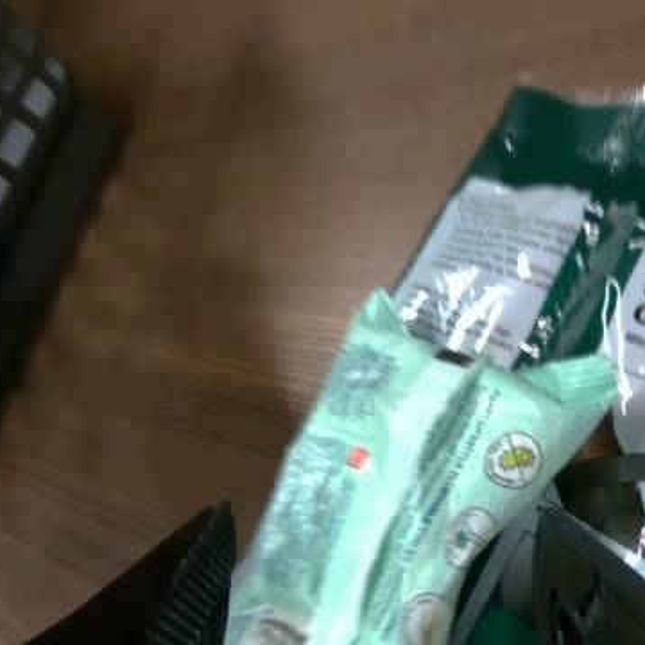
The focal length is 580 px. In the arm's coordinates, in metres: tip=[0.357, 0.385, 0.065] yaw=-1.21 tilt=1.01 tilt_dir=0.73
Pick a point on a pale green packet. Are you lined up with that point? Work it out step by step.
Pale green packet: at (434, 445)
Spot straight below the gripper: (458, 553)
Error right in the picture ≈ -0.005 m
Error up in the picture ≈ 0.023 m
Picture right, in the arm's axes = (cos(yaw), sin(yaw)) = (cos(-1.21), sin(-1.21)) = (0.353, -0.936)
Picture up, in the arm's axes = (-sin(yaw), cos(yaw)) = (0.936, 0.353)
Move = error right * picture right + error up * picture up = -0.005 * (0.353, -0.936) + 0.023 * (0.936, 0.353) = (0.020, 0.013) m
Target = tip + move = (0.357, 0.385) + (0.020, 0.013) = (0.377, 0.398) m
Distance to move = sqrt(0.020^2 + 0.013^2) = 0.024 m
Lined up (within 0.02 m)? 0.024 >= 0.02, so no
